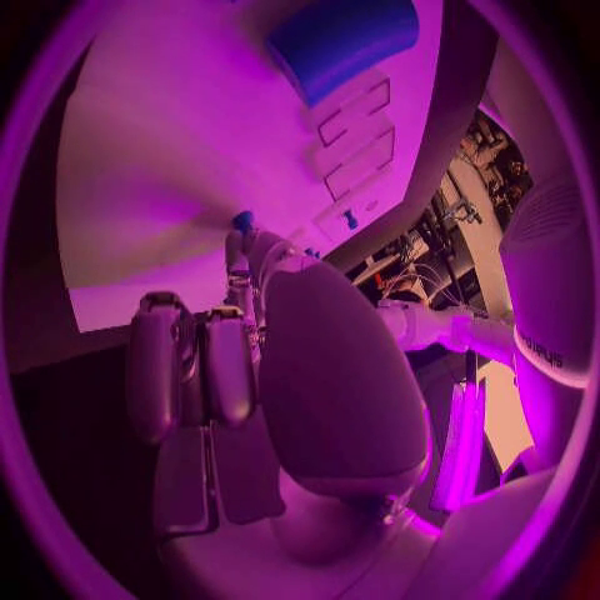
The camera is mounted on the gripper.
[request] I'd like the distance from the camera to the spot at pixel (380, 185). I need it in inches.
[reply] around 7.4 inches
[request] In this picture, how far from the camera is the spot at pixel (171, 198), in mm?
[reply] around 79 millimeters
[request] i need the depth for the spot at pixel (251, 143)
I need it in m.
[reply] around 0.081 meters
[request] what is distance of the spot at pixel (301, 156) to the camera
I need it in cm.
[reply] around 10.8 centimeters
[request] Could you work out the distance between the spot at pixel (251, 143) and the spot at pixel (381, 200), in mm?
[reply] around 231 millimeters
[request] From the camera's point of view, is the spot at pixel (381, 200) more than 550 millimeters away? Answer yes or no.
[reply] no
